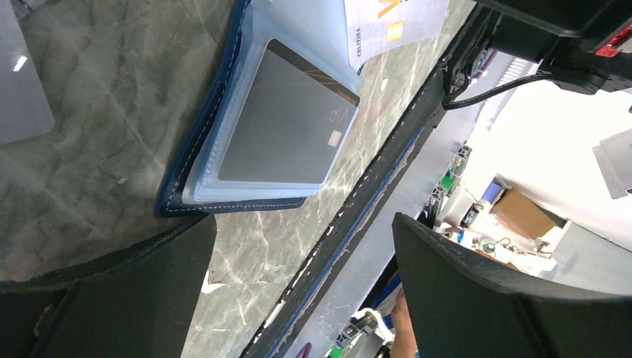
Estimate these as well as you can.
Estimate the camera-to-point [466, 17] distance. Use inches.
Approximately 12.2 inches.
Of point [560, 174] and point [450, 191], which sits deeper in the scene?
Point [560, 174].
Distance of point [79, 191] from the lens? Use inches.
About 3.8 inches from the camera.
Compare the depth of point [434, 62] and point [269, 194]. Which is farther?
Point [434, 62] lies farther out.
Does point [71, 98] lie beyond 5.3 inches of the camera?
No.
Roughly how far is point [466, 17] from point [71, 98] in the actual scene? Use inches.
Best guess: 13.3 inches.
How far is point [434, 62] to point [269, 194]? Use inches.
I get 8.8 inches.
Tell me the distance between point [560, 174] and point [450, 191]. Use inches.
The distance is about 44.1 inches.
